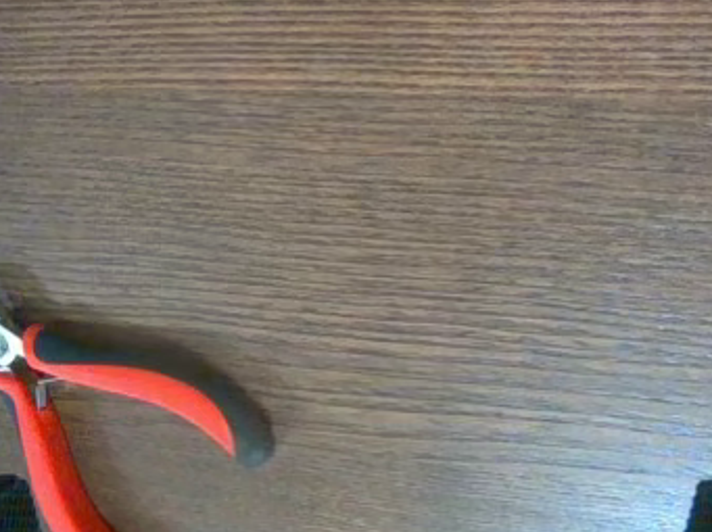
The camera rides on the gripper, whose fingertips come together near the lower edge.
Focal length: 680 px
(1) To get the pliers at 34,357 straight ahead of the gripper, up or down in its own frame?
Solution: Down
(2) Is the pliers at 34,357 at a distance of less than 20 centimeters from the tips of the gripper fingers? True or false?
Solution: True
